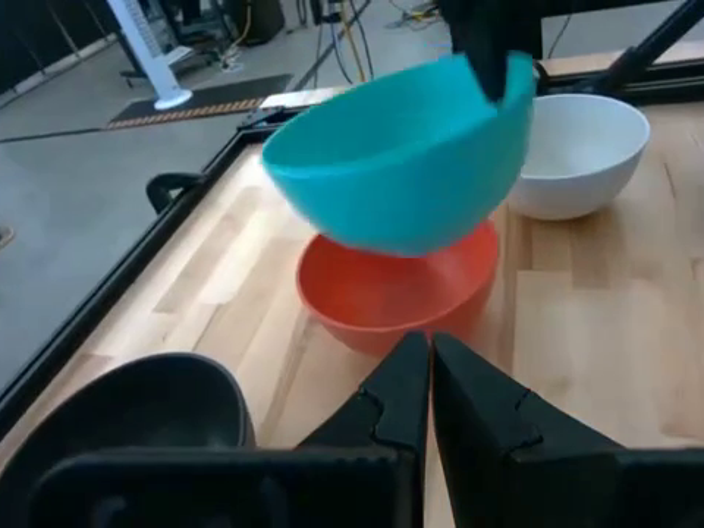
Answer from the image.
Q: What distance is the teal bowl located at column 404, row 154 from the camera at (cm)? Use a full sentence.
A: The teal bowl located at column 404, row 154 appears at a camera distance of 20.3 cm.
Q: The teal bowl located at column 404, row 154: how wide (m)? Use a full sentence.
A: The span of the teal bowl located at column 404, row 154 from edge to edge is 0.124 m.
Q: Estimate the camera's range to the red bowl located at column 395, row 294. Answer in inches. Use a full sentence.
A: The red bowl located at column 395, row 294 appears at a camera distance of 15.8 in.
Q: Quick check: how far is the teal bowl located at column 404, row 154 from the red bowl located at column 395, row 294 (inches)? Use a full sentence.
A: Taking depth into account, the teal bowl located at column 404, row 154 and the red bowl located at column 395, row 294 are 8.3 in apart.
